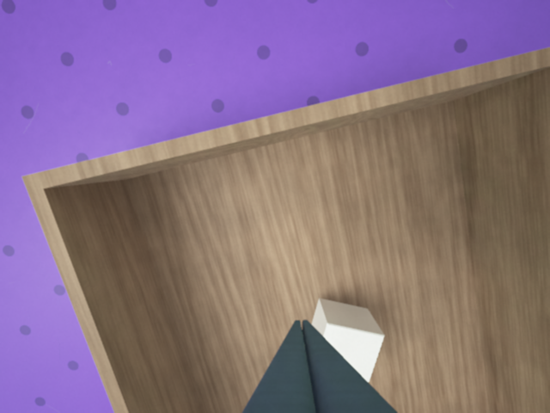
**Question:** Is the spot at (7, 293) in front of the spot at (146, 64), as seen from the camera? Answer yes or no.
**Answer:** No.

**Question:** Is the spot at (427, 293) in front of the block at (350, 333), as seen from the camera? Answer yes or no.
**Answer:** No.

**Question:** Is the spot at (234, 33) in front of the spot at (424, 399), as seen from the camera? Answer yes or no.
**Answer:** Yes.

**Question:** Is the spot at (208, 32) in front of the spot at (269, 303), as seen from the camera? Answer yes or no.
**Answer:** Yes.

